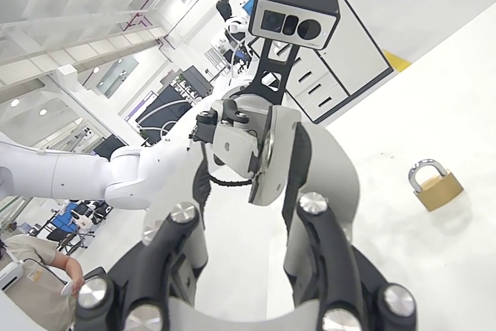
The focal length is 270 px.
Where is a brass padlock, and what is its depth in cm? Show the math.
Pixel: (440, 189)
Endpoints: (415, 195), (448, 171)
Apparent size = √((448 - 415)² + (195 - 171)²) = 41 px
True size ≈ 4.1 cm
Distance = focal length × true size / apparent size = 270 × 4.1 / 41 = 27.0 cm
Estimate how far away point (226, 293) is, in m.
1.810
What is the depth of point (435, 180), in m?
0.286
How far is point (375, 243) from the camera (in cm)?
32.3
